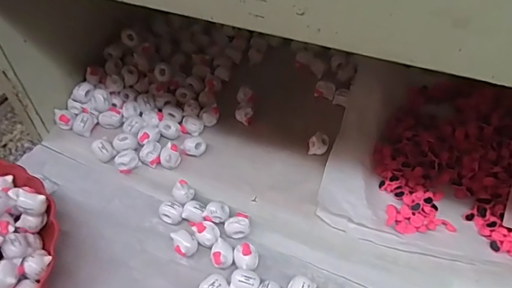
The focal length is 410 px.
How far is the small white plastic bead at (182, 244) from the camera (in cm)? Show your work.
Edge pixels: (180, 229), (189, 256)
Physical size: about 2.7 cm
Apparent size = sqrt((189 - 180)^2 + (256 - 229)^2) = 28 px
Distance from the camera = focal length * physical size / apparent size = 410 * 2.7 / 28 = 39.5 cm
